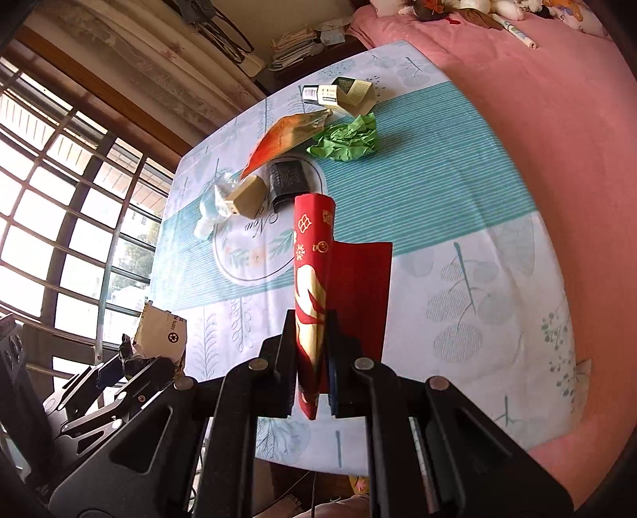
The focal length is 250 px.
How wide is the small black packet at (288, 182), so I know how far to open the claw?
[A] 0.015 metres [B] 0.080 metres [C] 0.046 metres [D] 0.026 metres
C
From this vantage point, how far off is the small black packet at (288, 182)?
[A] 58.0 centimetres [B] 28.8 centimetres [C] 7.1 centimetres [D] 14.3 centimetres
B
